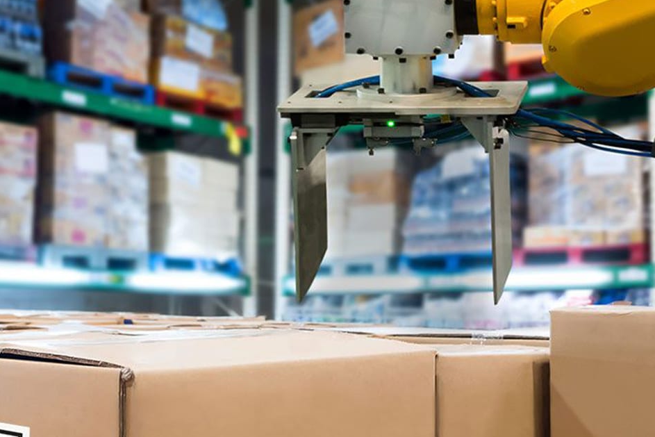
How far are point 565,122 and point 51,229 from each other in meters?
3.81

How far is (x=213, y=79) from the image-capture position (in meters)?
5.68

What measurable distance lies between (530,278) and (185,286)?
6.37 ft

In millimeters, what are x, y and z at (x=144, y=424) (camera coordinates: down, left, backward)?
(178, 157, -811)

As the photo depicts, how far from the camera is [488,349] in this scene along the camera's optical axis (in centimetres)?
129

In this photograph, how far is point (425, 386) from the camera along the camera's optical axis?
112 cm

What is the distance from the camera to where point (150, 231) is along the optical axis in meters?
5.43

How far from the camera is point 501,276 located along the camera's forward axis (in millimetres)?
1194

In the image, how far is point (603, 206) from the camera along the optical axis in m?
4.43

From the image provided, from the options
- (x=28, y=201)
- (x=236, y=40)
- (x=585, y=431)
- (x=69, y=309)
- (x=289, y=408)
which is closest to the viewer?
(x=289, y=408)

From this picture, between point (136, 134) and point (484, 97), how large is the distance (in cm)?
507

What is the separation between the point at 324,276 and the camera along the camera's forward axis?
5.36 m

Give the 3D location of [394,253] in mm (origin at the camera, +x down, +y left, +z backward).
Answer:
(187, -360, -5112)

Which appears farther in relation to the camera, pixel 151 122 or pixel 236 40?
pixel 236 40

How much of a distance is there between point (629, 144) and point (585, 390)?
13.4 inches

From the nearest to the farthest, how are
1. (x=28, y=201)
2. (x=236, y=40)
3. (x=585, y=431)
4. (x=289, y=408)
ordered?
(x=289, y=408), (x=585, y=431), (x=28, y=201), (x=236, y=40)

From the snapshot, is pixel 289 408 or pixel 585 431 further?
pixel 585 431

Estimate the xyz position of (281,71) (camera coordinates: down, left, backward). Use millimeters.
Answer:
(-943, 293, -6004)

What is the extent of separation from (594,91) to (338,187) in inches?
161

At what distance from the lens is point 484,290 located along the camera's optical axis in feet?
15.6

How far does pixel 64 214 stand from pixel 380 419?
395 cm

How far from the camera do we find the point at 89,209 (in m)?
4.84

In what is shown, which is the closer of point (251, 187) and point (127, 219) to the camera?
point (127, 219)
